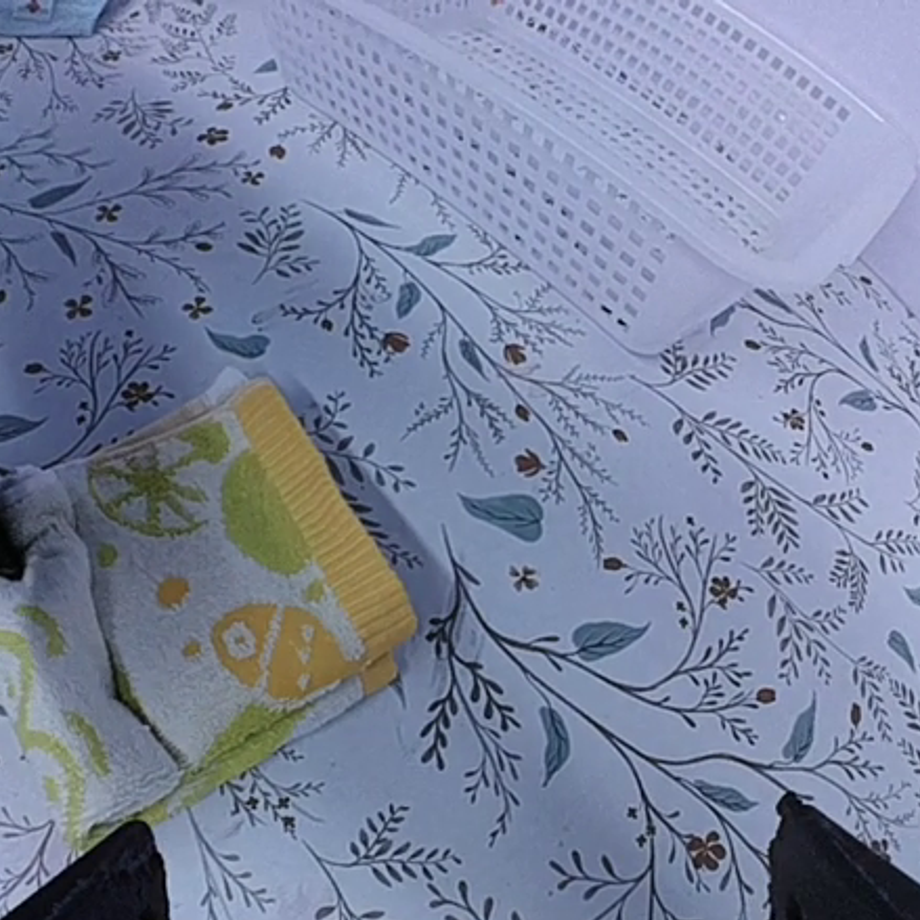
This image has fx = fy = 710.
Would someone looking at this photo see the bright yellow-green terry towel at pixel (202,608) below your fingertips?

No.

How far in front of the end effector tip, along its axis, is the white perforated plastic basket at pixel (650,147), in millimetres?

407 mm from the fingertips.

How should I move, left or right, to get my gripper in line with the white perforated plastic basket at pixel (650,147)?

The answer is right.

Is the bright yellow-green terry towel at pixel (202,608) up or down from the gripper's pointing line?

Go down.

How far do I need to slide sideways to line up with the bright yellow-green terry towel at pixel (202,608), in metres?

0.080 m to the left or so.

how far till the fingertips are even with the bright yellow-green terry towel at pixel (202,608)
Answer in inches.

4.4 in more.

